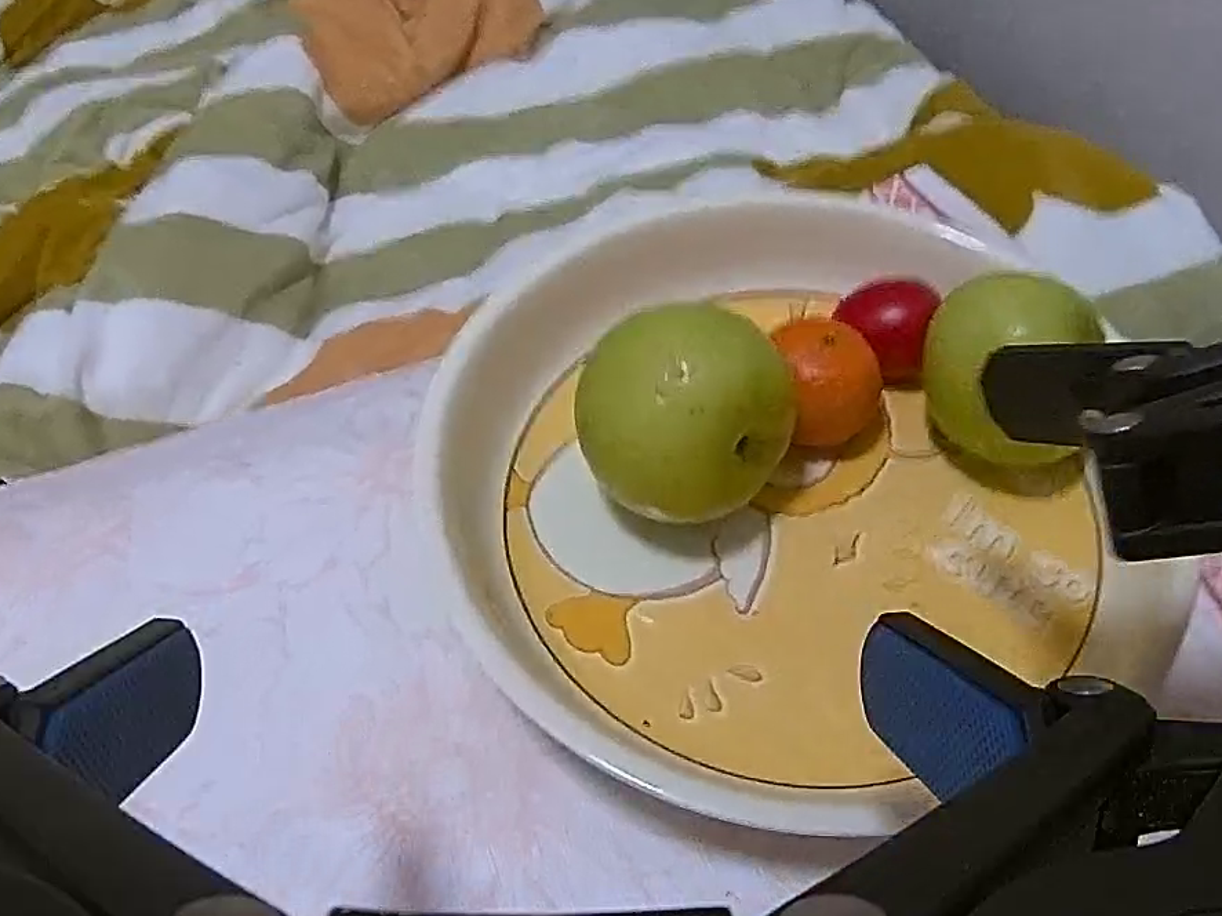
Horizontally in the photo, is the path from the green apple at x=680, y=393 to the small red fruit at x=894, y=312 to the right or to the left? -> right
Is the green apple thinner than 2.5 cm in width? (yes/no) -> no
